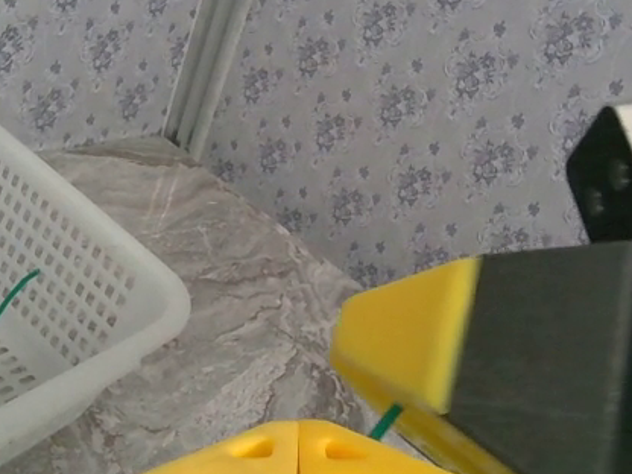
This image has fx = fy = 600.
If I'm looking through this camera, how far away is point (44, 447) (cm)? Round it.
Answer:
34
Camera distance of point (309, 386) (cm)? Round it.
Answer:
47
Point (567, 193) is how far from the camera (cm)? Round it.
Answer:
56
Would point (511, 283) be farther from the viewpoint than point (322, 265)?
Answer:
Nope
